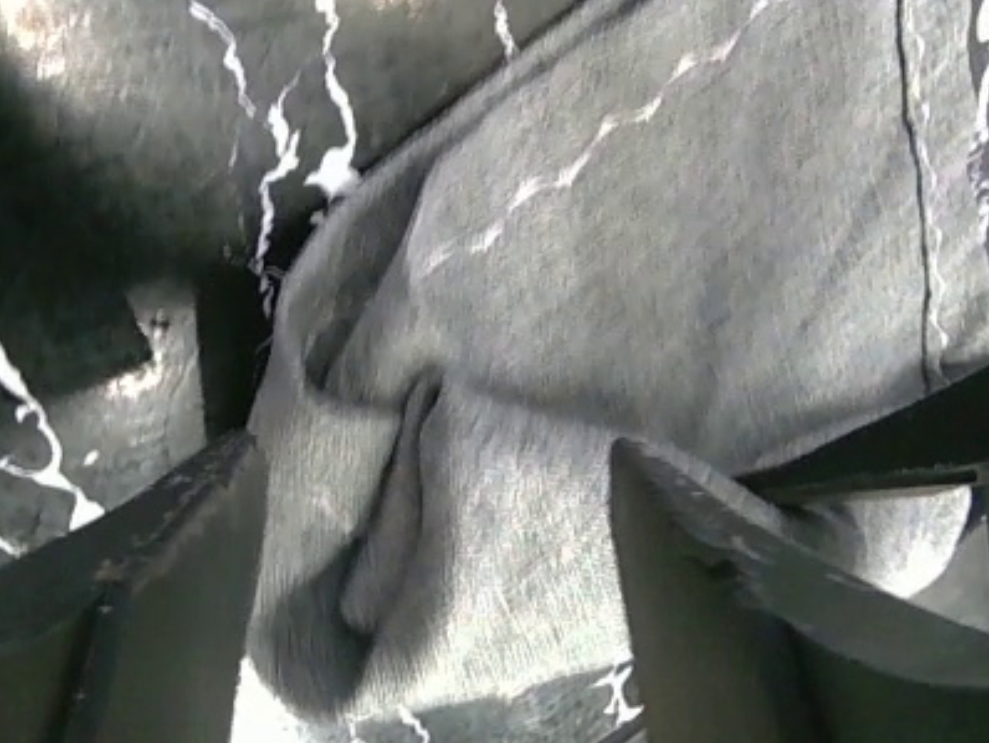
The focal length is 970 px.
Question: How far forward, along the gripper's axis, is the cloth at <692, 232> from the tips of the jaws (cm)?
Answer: Close to 8.3 centimetres.

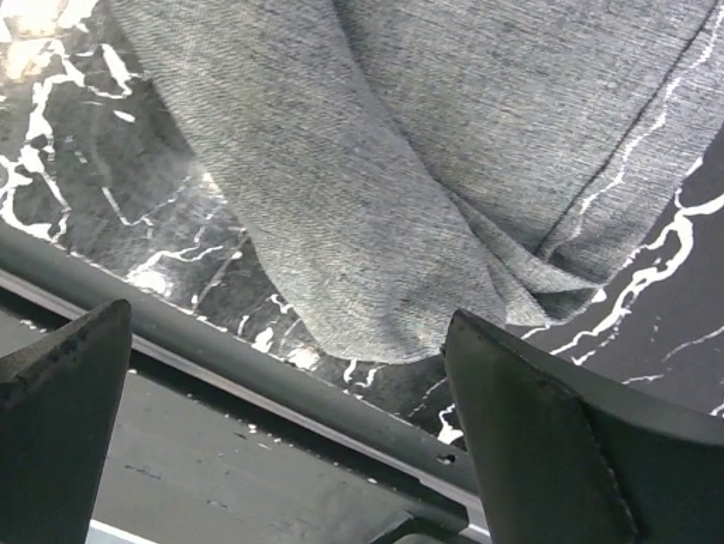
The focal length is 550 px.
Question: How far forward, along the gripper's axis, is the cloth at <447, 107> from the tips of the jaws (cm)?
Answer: Close to 6.7 centimetres.

